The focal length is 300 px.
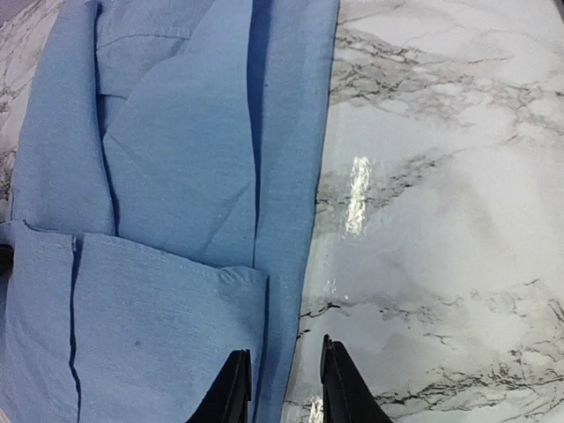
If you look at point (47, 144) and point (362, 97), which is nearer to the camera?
point (362, 97)

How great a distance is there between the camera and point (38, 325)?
16.1 centimetres

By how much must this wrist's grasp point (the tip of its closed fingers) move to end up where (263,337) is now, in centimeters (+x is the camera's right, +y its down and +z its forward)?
(-0.6, 0.4, 3.2)

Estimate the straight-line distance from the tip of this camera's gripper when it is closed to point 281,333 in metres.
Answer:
0.03

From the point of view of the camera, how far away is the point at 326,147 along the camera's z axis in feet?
0.45

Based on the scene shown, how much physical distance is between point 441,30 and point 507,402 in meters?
0.19

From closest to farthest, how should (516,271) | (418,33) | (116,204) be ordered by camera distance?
1. (516,271)
2. (418,33)
3. (116,204)

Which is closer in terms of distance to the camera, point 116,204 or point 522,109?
point 522,109

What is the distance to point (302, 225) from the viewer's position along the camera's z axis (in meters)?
0.13

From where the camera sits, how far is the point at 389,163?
0.418ft

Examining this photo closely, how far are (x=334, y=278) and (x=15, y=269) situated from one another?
231 mm

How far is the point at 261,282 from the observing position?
0.13 meters

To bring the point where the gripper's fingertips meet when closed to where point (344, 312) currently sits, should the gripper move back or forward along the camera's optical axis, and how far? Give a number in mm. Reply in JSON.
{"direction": "forward", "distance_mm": 30}

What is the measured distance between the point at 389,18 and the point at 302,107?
7.6 cm

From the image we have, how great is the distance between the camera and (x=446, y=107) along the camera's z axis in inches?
4.85

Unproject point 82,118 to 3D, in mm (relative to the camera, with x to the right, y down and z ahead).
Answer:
(-131, -62, 172)

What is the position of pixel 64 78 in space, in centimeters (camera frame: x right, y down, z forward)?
(-15.9, -9.9, 17.8)

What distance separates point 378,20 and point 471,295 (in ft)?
0.48

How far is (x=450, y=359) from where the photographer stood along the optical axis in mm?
106

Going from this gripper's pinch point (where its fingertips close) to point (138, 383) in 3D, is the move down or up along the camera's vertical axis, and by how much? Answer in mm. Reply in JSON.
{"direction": "down", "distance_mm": 42}

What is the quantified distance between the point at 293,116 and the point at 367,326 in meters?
0.10

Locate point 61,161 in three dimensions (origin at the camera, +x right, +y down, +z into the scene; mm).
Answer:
(-147, -33, 172)

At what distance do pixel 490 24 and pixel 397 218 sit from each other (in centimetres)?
13.1

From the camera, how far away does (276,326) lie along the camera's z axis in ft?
0.42

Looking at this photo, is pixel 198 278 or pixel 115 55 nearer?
pixel 198 278

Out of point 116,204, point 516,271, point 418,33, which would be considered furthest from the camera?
point 116,204

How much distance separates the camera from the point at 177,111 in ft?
0.48
